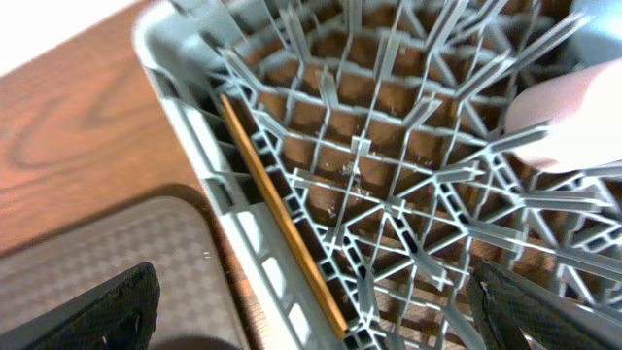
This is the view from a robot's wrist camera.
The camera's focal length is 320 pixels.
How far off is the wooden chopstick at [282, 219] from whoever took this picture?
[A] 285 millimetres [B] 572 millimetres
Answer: [A]
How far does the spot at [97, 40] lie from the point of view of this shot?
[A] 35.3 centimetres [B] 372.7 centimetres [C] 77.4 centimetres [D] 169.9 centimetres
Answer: [A]
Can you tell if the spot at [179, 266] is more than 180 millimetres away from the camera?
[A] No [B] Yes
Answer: [B]
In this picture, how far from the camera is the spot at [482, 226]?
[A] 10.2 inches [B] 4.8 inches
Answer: [A]
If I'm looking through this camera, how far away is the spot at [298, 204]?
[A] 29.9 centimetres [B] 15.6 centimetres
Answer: [A]
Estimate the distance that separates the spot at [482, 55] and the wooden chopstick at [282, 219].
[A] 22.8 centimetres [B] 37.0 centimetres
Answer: [A]
